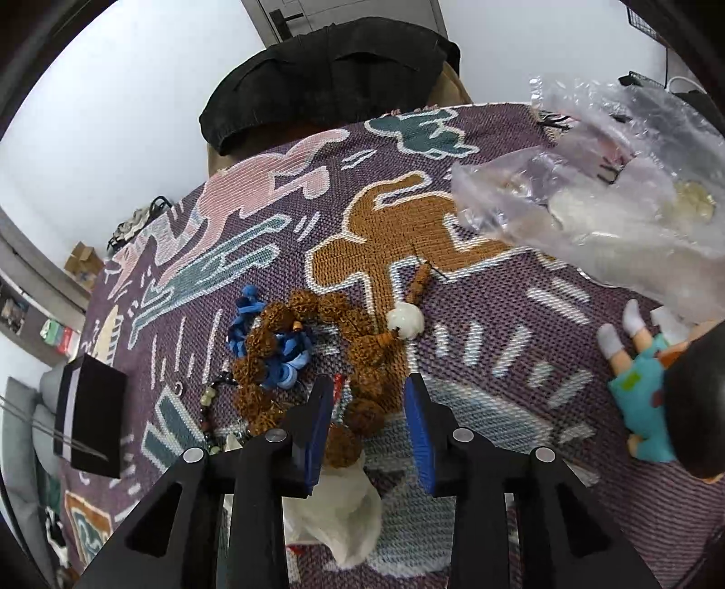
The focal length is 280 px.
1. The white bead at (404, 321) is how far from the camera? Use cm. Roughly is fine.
15cm.
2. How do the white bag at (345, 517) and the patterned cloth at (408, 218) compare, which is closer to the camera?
The white bag.
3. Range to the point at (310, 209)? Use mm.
236mm.
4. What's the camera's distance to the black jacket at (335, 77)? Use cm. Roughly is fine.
34cm.
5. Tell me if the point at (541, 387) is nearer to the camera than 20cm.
Yes.
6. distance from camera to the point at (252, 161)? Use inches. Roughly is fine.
11in.
